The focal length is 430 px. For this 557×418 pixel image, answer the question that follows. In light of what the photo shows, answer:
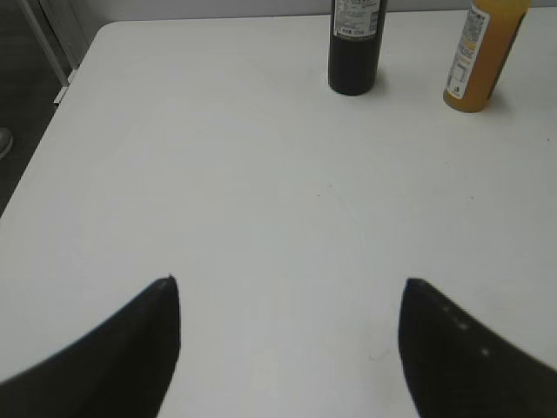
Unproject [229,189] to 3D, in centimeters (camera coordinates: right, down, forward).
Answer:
(-5.0, -0.7, 41.0)

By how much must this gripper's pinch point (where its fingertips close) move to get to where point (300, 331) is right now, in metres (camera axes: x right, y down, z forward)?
(0.012, 0.068, 0.199)

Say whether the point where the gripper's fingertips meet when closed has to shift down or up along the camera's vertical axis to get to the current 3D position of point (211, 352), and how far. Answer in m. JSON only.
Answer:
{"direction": "down", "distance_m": 0.080}

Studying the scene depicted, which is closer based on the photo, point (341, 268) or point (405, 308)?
point (405, 308)

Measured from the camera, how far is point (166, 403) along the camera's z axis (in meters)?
0.290

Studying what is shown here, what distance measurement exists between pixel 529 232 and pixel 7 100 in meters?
1.926

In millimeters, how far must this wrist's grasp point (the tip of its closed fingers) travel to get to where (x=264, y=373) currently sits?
203

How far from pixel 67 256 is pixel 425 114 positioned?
0.383 metres

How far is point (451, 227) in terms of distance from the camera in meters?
0.375

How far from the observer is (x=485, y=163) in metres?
0.422

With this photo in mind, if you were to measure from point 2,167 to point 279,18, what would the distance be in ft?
4.273

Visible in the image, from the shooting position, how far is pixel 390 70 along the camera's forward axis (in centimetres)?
52.5

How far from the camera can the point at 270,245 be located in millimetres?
368

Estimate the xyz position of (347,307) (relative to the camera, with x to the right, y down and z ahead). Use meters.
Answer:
(0.051, 0.085, 0.330)

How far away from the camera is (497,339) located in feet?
0.282

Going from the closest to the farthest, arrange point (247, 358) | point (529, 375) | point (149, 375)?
1. point (529, 375)
2. point (149, 375)
3. point (247, 358)

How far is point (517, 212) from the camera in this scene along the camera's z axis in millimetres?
384

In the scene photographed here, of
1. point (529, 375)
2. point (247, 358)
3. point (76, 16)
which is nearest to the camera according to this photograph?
point (529, 375)

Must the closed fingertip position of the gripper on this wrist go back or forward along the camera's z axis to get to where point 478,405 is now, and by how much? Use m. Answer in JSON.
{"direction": "back", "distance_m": 0.045}

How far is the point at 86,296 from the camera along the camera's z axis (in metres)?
0.342

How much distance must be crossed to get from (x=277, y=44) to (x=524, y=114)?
30.9 cm

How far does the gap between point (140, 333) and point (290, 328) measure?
0.790 feet

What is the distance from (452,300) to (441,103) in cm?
24.3

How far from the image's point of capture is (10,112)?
1.673 metres

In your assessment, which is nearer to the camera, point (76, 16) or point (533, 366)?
point (533, 366)

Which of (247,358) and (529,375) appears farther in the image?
(247,358)

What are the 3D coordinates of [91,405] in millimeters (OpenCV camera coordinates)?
(-31, 34, 71)
